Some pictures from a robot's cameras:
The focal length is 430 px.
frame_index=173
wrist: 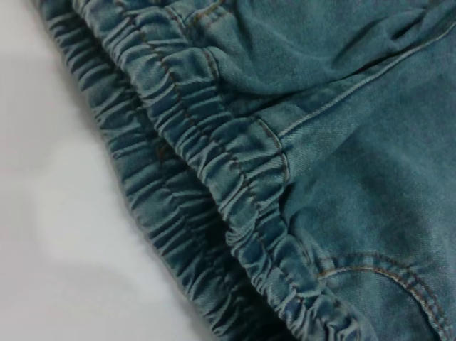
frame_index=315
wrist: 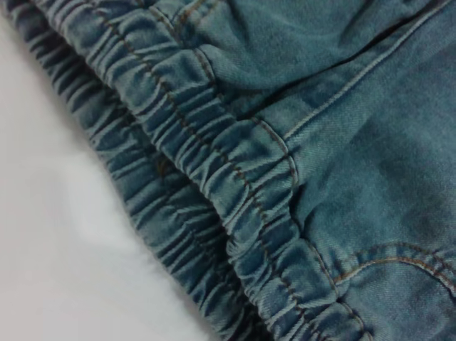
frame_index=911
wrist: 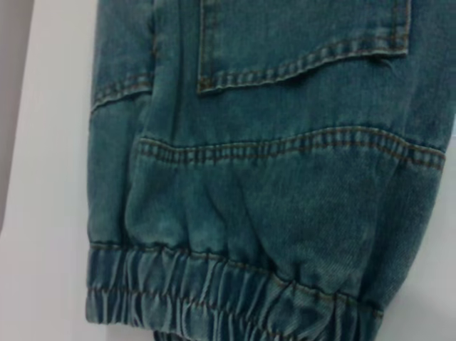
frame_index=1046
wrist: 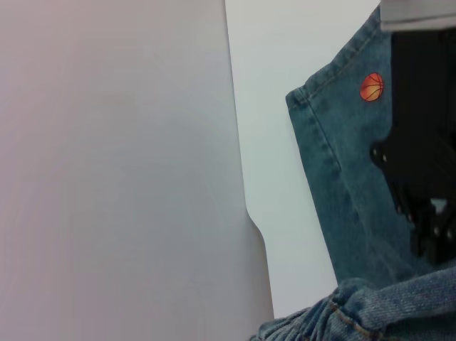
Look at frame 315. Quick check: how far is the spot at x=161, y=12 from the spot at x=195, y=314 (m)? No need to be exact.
Approx. 0.14 m
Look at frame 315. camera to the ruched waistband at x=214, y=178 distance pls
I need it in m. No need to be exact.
Approx. 0.19 m
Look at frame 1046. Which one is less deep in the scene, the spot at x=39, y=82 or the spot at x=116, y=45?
The spot at x=39, y=82
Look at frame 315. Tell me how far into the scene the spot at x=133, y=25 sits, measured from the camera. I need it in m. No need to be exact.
Approx. 0.19 m
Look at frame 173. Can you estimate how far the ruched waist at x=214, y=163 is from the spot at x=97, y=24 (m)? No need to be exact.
Approx. 0.08 m
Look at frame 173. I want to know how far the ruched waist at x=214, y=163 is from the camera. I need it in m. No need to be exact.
Approx. 0.20 m
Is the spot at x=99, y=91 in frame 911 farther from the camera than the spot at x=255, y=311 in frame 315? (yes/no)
Yes
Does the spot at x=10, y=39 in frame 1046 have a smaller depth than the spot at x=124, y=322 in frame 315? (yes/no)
No
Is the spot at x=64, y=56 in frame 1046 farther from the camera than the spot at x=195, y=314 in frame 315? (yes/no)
Yes
